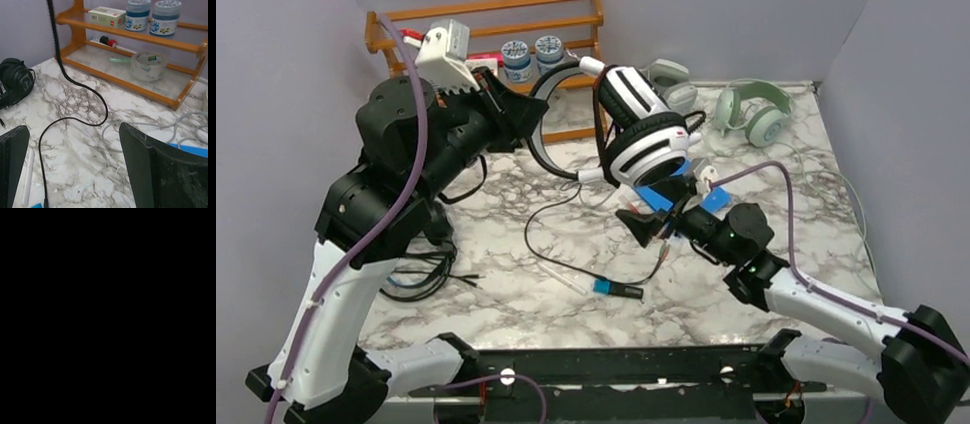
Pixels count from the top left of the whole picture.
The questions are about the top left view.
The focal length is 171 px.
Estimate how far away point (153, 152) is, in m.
0.08
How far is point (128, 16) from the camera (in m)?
0.47
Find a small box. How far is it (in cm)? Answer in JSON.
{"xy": [107, 16], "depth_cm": 50.9}
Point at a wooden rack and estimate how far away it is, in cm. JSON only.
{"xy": [121, 83], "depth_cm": 53.2}
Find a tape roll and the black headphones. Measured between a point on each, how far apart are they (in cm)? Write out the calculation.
Tape roll: at (149, 66), depth ≈ 51.1 cm
Black headphones: at (14, 79), depth ≈ 51.0 cm
Offset across the image ≈ 40.7 cm
Depth offset = 51.1 - 51.0 = 0.1 cm
Straight-line distance = √(offset across the image² + depth offset²) = √(40.7² + 0.1²) = 40.7 cm
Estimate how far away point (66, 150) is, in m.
0.41
